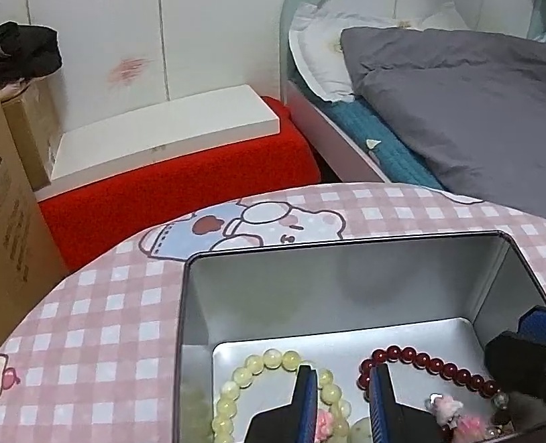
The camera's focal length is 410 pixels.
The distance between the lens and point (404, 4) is 50.5 in.
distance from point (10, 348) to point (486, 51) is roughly 52.1 in
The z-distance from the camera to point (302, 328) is 8.0 in.
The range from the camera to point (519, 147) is 29.7 in.
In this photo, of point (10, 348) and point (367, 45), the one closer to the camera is point (10, 348).
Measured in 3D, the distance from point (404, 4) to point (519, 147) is 32.1 in.
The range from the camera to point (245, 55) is 50.0 in.
